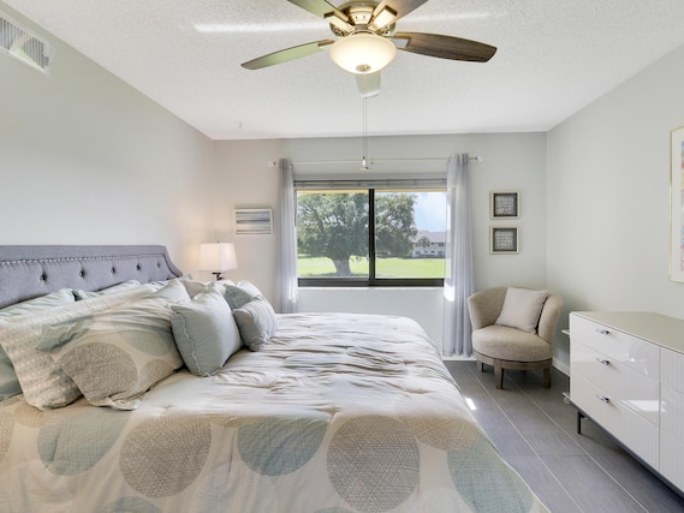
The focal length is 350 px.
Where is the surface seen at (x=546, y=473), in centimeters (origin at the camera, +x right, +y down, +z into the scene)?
(118, 126, 198)

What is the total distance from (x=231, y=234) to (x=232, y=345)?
8.15 ft

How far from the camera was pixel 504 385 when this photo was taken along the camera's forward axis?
319cm

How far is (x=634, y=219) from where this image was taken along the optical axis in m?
2.54

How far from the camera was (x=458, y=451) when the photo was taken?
3.60 feet

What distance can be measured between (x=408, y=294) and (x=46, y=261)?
3160 millimetres

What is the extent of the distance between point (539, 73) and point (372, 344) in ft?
7.38

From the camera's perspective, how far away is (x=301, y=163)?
401cm

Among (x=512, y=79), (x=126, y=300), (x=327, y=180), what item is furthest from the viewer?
(x=327, y=180)

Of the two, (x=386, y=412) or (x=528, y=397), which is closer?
(x=386, y=412)

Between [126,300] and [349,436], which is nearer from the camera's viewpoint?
[349,436]

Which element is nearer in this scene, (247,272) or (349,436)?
(349,436)

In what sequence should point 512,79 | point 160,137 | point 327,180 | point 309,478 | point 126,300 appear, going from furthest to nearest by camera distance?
point 327,180
point 160,137
point 512,79
point 126,300
point 309,478

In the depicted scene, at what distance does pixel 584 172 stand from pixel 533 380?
201 centimetres

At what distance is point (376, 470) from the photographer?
3.53 ft

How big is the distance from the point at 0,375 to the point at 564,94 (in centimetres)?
388

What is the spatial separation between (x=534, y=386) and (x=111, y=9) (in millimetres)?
4071

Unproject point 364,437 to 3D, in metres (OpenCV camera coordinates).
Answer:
(0.08, 0.59, 1.13)

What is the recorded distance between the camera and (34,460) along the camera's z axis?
1.17 meters

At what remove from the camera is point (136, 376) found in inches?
54.3

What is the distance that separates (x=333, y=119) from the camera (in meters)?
3.41

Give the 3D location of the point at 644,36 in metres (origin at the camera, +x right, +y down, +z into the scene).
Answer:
(1.79, -1.30, 2.00)

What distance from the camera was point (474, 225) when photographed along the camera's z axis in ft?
12.7
